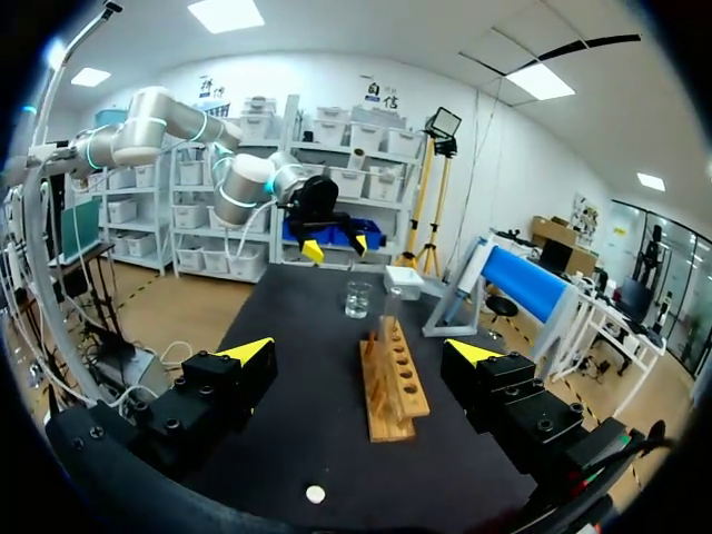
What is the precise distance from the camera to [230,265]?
196.3 centimetres

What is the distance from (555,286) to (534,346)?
96mm

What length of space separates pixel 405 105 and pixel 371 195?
1.23 metres

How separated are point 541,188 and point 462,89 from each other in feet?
5.99

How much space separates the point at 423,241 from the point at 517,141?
2.01 meters

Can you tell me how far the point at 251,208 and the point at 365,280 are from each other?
1.581 ft

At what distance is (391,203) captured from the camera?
1990mm

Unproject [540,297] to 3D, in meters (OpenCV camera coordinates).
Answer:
(0.283, 0.059, 0.287)

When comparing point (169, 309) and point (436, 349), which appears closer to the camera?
point (436, 349)

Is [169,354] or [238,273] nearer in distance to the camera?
[169,354]

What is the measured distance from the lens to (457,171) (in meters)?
2.42

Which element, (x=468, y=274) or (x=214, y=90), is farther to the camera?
(x=214, y=90)

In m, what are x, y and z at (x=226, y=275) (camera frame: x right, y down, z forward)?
(-1.297, 0.147, 2.004)

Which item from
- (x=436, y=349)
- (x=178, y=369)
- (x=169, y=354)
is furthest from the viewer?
(x=169, y=354)

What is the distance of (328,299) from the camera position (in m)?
0.68

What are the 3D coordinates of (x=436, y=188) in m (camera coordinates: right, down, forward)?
(0.847, -0.799, 2.446)

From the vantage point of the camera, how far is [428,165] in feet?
5.91

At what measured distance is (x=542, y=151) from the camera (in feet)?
7.93

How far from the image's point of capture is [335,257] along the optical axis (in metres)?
2.33

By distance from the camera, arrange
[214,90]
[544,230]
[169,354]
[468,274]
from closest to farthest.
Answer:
[468,274] < [169,354] < [214,90] < [544,230]

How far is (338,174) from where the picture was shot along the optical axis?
176.9 centimetres

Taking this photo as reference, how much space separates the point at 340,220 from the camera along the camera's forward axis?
479 millimetres

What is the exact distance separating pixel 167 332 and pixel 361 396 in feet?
5.59
